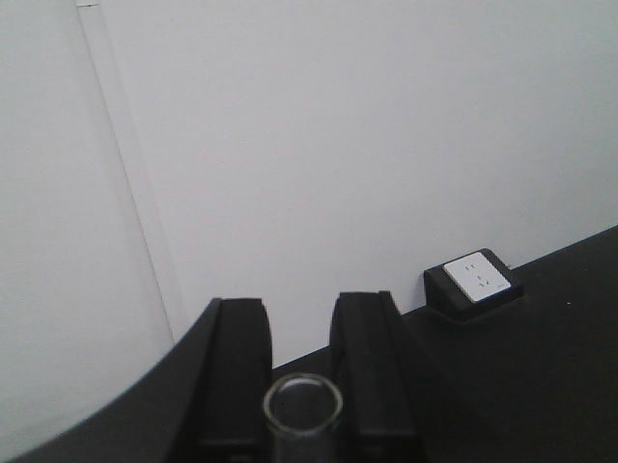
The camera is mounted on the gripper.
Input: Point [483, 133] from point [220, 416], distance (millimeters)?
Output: 889 mm
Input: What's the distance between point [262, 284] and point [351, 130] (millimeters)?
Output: 287 mm
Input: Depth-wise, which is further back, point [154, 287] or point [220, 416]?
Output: point [154, 287]
